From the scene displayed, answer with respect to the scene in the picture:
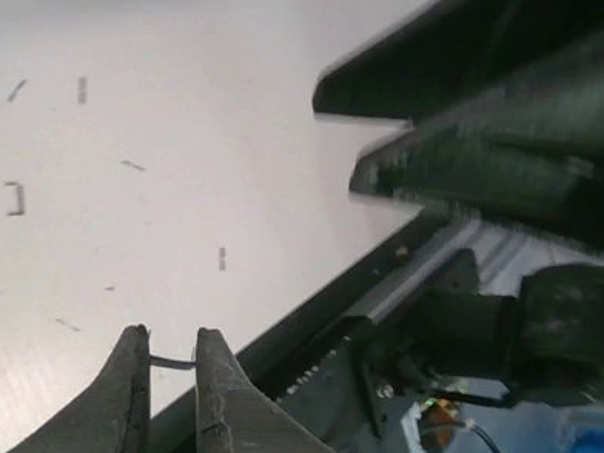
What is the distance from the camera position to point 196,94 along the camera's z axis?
352 millimetres

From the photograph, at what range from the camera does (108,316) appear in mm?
296

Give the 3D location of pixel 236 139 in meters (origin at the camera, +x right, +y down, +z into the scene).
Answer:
(-0.038, -0.048, 0.375)

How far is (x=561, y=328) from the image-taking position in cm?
43.8

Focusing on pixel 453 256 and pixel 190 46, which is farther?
pixel 453 256

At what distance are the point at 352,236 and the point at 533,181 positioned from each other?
0.895 ft

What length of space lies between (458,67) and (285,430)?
157 mm

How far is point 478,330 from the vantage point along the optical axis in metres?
0.480

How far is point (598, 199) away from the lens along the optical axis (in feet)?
0.665

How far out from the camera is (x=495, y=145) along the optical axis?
0.186 m

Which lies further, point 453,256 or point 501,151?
point 453,256

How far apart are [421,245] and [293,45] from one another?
0.683ft

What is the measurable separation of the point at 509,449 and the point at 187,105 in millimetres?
497

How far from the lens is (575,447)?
32.04 inches

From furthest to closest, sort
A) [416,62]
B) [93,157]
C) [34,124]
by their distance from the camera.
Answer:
[93,157] → [34,124] → [416,62]

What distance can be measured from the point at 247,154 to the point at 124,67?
95mm

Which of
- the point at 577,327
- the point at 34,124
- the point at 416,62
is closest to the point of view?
the point at 416,62

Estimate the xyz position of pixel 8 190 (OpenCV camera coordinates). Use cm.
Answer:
(-12.0, -1.5, 25.8)

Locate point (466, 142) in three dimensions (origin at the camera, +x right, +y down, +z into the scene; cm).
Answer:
(4.1, -2.1, 18.3)

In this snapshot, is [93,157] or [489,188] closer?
[489,188]

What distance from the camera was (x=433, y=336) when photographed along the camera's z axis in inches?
19.42

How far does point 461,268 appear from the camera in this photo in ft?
1.916

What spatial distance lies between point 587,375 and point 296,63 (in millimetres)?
260
